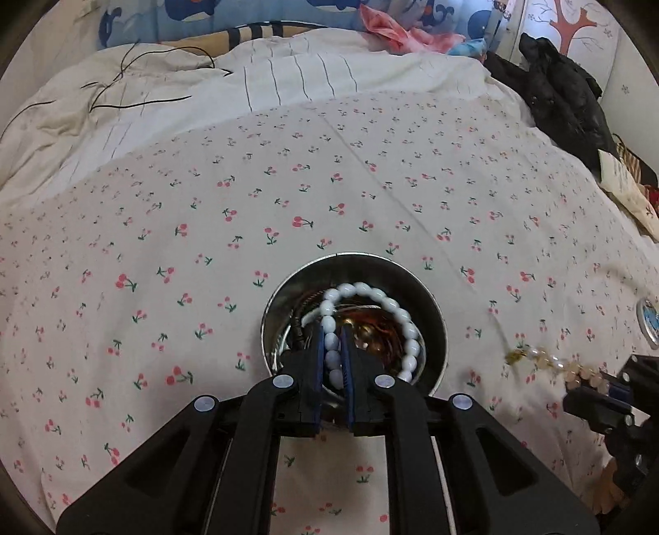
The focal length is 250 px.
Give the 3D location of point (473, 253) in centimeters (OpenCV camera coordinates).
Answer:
(13.0, -1.4, 20.0)

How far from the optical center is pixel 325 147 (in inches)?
10.66

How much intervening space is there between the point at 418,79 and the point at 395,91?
0.485ft

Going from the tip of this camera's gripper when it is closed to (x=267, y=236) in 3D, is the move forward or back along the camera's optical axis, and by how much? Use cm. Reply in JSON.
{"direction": "forward", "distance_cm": 7.2}

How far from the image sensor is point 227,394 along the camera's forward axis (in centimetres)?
13.1

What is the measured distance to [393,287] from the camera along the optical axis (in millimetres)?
149

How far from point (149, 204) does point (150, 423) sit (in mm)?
199

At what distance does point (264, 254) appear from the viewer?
191mm

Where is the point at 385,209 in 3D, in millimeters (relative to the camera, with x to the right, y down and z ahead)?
(53, -55, 225)

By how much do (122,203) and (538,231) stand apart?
0.48 meters

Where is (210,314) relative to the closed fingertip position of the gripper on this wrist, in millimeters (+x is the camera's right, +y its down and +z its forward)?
(-80, -4, 28)

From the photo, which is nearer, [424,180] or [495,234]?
[495,234]

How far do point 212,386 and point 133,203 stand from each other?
8.19 inches

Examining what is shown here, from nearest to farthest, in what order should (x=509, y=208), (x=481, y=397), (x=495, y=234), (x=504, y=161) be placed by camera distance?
1. (x=481, y=397)
2. (x=495, y=234)
3. (x=509, y=208)
4. (x=504, y=161)

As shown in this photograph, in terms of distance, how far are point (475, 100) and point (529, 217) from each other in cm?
45.1

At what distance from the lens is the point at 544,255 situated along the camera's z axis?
0.671 feet

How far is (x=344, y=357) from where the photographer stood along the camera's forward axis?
0.310 ft

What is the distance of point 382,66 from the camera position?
1.456 ft

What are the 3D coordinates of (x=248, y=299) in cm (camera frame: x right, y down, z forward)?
(-5.5, 2.1, 16.9)

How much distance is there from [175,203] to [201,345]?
0.14 meters

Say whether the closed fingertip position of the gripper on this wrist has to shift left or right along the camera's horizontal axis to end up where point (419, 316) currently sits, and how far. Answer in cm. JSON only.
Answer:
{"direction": "right", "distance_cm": 5.3}

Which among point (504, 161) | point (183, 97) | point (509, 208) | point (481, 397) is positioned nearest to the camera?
point (481, 397)

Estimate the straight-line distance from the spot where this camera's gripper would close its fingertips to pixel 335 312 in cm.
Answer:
1.4

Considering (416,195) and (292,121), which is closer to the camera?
(416,195)

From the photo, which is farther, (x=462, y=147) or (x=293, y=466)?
(x=462, y=147)

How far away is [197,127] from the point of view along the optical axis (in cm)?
30.3

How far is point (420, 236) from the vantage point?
0.688ft
